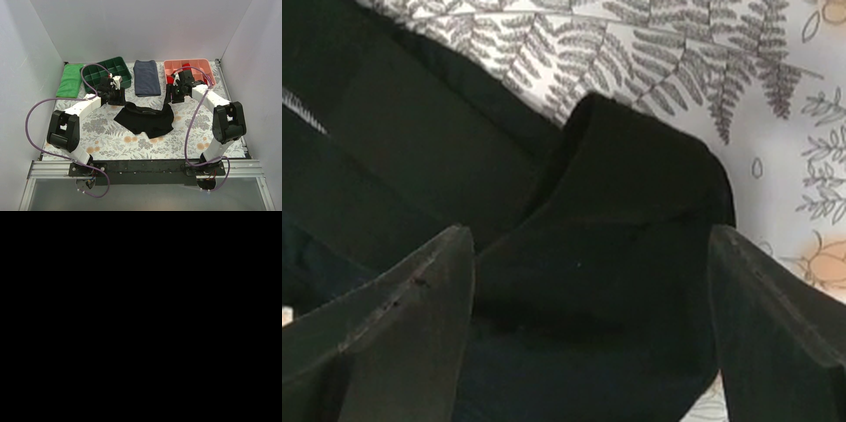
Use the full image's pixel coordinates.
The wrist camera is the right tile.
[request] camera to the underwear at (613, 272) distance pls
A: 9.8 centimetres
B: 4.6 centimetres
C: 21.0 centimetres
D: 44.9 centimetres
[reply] C
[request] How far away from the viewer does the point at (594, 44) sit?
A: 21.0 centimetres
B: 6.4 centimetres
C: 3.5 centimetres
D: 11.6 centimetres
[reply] A
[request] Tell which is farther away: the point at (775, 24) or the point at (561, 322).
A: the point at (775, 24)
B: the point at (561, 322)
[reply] B
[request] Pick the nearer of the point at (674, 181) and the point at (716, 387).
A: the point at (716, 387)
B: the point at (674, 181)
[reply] B
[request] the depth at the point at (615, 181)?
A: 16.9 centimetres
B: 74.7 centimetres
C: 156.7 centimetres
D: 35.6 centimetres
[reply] A
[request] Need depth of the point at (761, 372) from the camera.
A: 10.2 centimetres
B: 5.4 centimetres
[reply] A
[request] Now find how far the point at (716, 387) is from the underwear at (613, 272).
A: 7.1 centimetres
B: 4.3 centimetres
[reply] A
